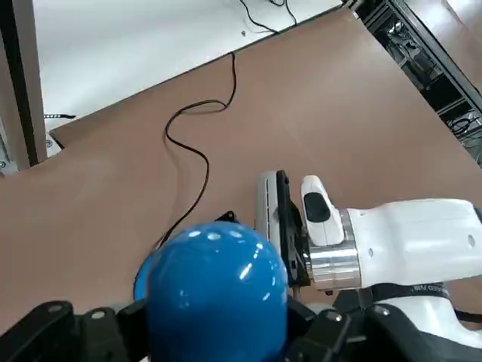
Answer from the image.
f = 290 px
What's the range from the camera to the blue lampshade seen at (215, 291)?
10.4 centimetres
